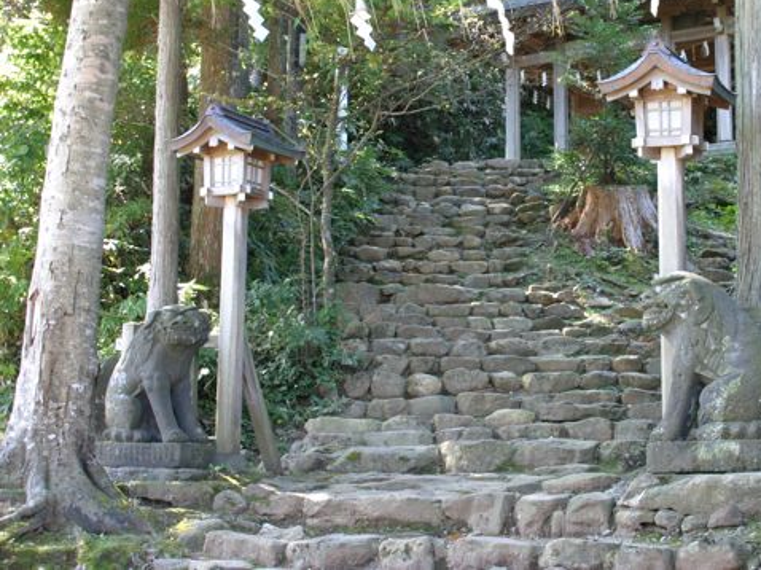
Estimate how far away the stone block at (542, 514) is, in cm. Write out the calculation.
Endpoints: (514, 507), (565, 507)
Actual size ≈ 31.0 cm
Size in the image = 565 − 514 = 51 px
Focal length ≈ 1080 px
Depth = focal length × actual size ÷ size in the image = 1080 × 31.0 ÷ 51 = 656.5 cm
